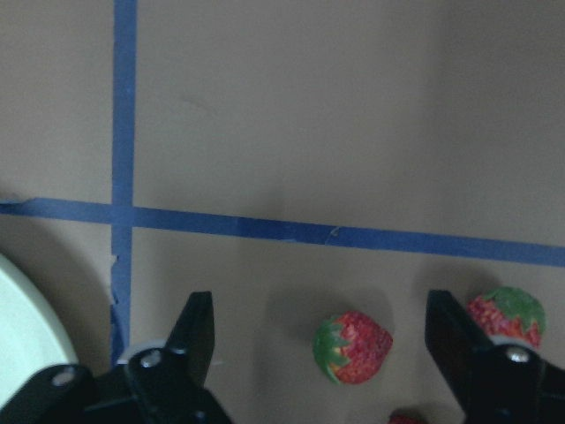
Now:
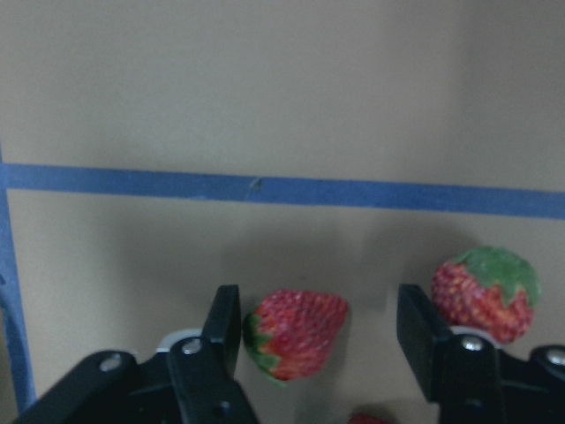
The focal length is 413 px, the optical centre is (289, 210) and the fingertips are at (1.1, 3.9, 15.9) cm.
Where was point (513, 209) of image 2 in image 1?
[526, 259]
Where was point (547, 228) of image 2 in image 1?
[550, 273]
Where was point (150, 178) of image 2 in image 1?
[251, 224]
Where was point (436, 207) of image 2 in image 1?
[470, 254]
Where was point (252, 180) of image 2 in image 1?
[333, 229]
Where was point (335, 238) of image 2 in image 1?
[394, 274]
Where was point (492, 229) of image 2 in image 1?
[510, 272]
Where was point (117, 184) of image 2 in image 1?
[223, 227]
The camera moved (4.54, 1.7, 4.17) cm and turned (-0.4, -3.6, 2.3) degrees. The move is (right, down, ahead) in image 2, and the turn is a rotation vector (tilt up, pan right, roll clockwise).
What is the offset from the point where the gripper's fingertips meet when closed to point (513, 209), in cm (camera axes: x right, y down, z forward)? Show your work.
In image 1: (526, 259)
Lens distortion: small
Without the rotation = (526, 259) rotated by (0.4, 3.6, -2.3) degrees = (563, 248)
Disparity in x = 563 − 513 = 50 px
Pixels from centre = 563 − 289 = 274 px
Depth = (focal length × move right − pixels from centre × move ahead) / disparity = (413 × 4.54 − 274 × 4.17) / 50 = (1875.02 − 1142.58) / 50 = 732.44 / 50 = 14.6 cm
Right of the camera = (x − centre x) × depth / focal length = (513 − 289) × 14.6 / 413 = 7.9 cm
Down from the camera = (y − centre y) × depth / focal length = (209 − 210) × 14.6 / 413 = 0.0 cm
Offset = (right, down, depth) − fingertips = (7.9, 0.0, 14.6) − (1.1, 3.9, 15.9) = (6.8, -3.9, -1.3) cm
Between the fingers? no
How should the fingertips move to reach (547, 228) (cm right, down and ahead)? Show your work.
In image 1: (550, 273)
Lens distortion: small
Without the rotation = (550, 273) rotated by (0.4, 3.6, -2.3) degrees = (590, 261)
Disparity in x = 590 − 547 = 43 px
Pixels from centre = 590 − 289 = 301 px
Depth = (focal length × move right − pixels from centre × move ahead) / disparity = (413 × 4.54 − 301 × 4.17) / 43 = (1875.02 − 1255.17) / 43 = 619.85 / 43 = 14.4 cm
Right of the camera = (x − centre x) × depth / focal length = (547 − 289) × 14.4 / 413 = 9.0 cm
Down from the camera = (y − centre y) × depth / focal length = (228 − 210) × 14.4 / 413 = 0.6 cm
Offset = (right, down, depth) − fingertips = (9.0, 0.6, 14.4) − (1.1, 3.9, 15.9) = (7.9, -3.3, -1.5) cm
Between the fingers? no
